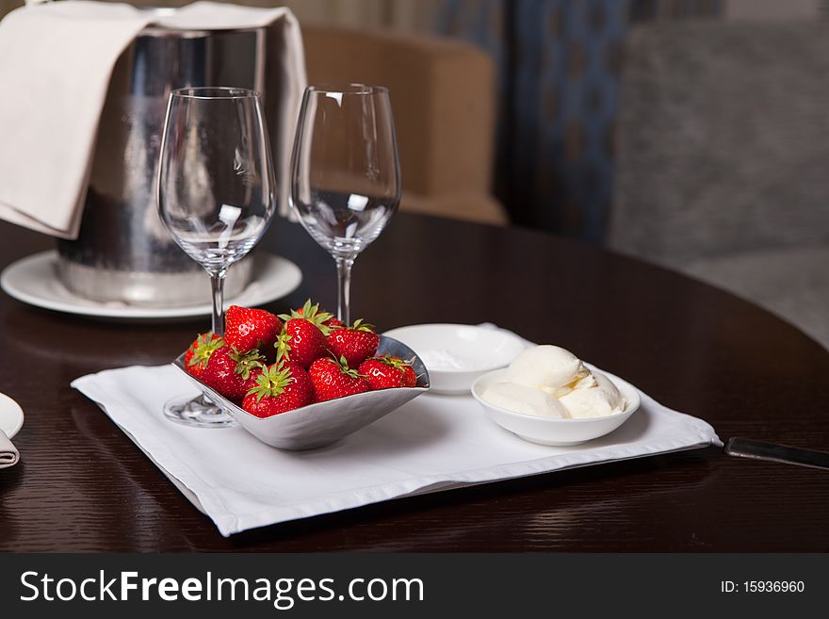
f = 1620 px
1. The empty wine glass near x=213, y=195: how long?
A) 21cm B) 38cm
A
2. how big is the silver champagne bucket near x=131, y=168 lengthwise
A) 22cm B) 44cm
A
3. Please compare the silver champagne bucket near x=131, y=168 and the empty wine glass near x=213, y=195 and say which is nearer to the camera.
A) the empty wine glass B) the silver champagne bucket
A
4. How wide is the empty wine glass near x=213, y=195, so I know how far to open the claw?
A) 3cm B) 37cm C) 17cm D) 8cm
D
